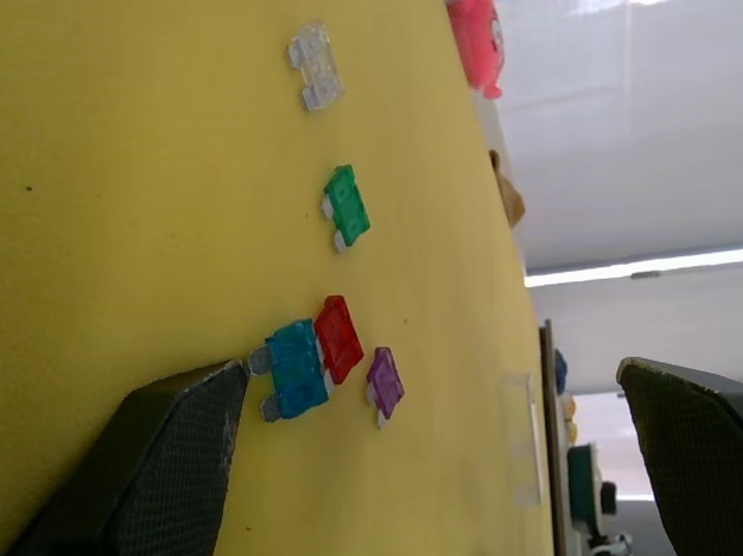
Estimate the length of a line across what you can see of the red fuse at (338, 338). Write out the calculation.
Actual size ≈ 2.2 cm
Endpoints: (329, 296), (347, 377)
Size in pixels = √((347 - 329)² + (377 - 296)²) = 83 px
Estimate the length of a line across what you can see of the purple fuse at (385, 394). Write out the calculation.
Actual size ≈ 2.3 cm
Endpoints: (385, 347), (385, 424)
Size in pixels = 424 - 347 = 77 px
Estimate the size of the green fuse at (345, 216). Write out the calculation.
Actual size ≈ 2.0 cm
Endpoints: (332, 172), (354, 243)
Size in pixels = √((354 - 332)² + (243 - 172)²) = 74 px
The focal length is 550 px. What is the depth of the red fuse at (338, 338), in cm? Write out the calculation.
Depth = focal length × actual size / size in pixels = 550 × 2.2 / 83 = 14.6 cm
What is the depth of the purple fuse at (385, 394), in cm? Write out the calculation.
Depth = focal length × actual size / size in pixels = 550 × 2.3 / 77 = 16.4 cm
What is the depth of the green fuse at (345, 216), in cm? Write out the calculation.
Depth = focal length × actual size / size in pixels = 550 × 2.0 / 74 = 14.9 cm
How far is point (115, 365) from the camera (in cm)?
7.3
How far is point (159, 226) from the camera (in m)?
0.087
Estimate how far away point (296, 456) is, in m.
0.118
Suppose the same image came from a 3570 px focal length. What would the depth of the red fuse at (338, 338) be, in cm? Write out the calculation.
Depth = focal length × actual size / size in pixels = 3570 × 2.2 / 83 = 94.6 cm
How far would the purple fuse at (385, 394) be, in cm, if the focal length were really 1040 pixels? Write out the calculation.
Depth = focal length × actual size / size in pixels = 1040 × 2.3 / 77 = 31.1 cm
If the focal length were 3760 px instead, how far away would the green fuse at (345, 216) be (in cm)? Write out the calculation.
Depth = focal length × actual size / size in pixels = 3760 × 2.0 / 74 = 101.6 cm
